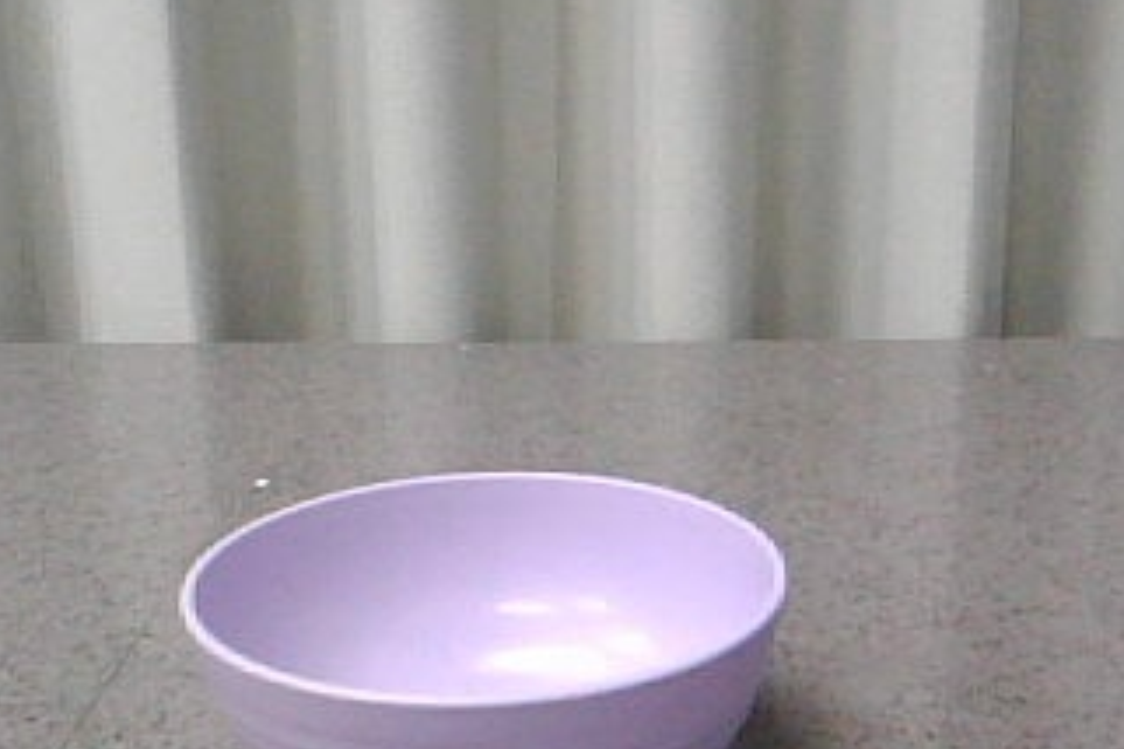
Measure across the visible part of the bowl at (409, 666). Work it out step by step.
True span ≈ 11.3 cm
Opposite edges: (204, 666), (765, 666)
Span in the image = 765 - 204 = 561 px
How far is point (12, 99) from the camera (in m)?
0.82
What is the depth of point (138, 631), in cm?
49.4
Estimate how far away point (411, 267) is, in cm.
80.8
